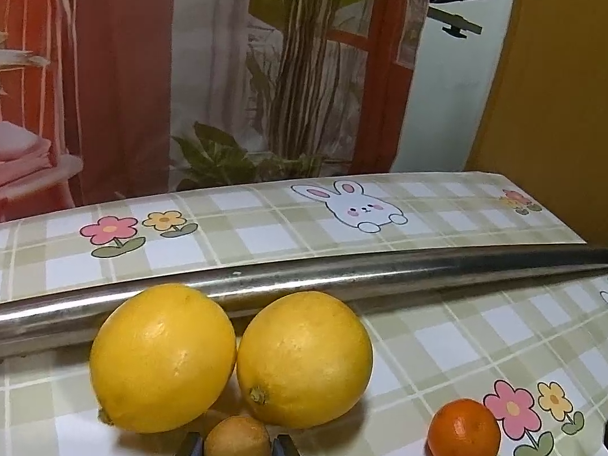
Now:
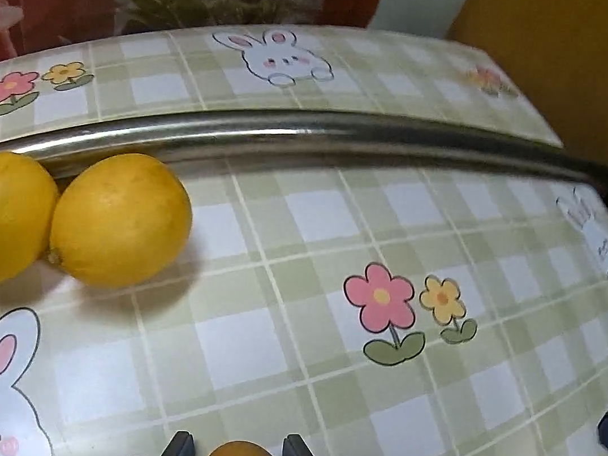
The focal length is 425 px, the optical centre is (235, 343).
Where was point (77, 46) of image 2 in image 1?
[164, 196]
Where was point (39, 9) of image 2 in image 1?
[97, 163]
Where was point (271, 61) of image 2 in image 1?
[353, 210]
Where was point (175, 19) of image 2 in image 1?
[224, 178]
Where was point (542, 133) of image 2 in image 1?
[569, 237]
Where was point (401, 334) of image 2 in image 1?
[535, 436]
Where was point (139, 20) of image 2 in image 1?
[192, 179]
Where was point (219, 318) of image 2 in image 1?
[396, 450]
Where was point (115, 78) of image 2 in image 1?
[219, 228]
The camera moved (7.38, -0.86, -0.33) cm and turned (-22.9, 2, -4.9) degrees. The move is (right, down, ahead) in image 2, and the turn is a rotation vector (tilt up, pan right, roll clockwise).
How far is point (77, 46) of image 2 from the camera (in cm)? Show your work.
Match in image 1: (164, 196)
Lens distortion: too large to triangulate
Depth by eye ~ 25.3 cm
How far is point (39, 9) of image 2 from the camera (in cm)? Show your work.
Match in image 1: (97, 163)
Lens distortion: too large to triangulate
Depth by eye ~ 33.6 cm
